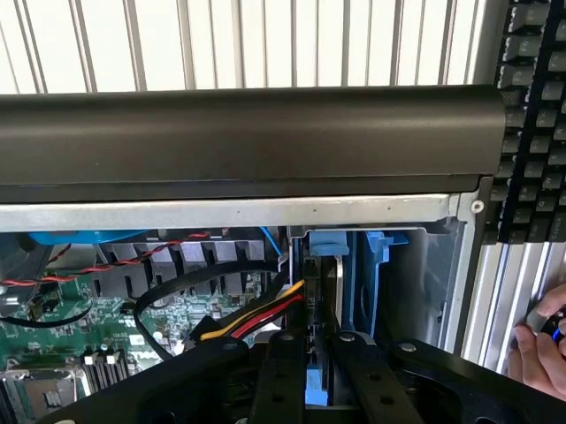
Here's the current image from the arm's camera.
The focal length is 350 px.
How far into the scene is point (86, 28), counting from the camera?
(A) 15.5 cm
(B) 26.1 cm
(B)
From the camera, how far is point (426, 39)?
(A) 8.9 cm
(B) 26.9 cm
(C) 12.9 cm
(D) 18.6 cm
(B)
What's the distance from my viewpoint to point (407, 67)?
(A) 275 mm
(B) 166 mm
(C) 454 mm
(A)
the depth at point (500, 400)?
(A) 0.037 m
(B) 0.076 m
(B)
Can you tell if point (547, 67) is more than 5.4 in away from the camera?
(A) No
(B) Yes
(B)
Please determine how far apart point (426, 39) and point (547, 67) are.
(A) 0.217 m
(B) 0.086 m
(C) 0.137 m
(B)
